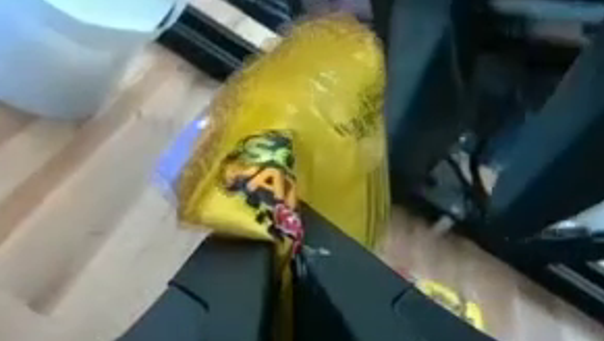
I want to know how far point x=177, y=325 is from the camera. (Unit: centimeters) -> About 7 cm from the camera.
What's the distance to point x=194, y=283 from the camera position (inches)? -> Point x=194, y=283 sits about 3 in away.
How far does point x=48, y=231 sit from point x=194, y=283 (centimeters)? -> They're about 32 cm apart.
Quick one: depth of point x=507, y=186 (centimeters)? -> 14 cm, roughly.
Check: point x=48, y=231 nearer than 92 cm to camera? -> yes
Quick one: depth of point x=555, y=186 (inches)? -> Point x=555, y=186 sits about 6 in away.
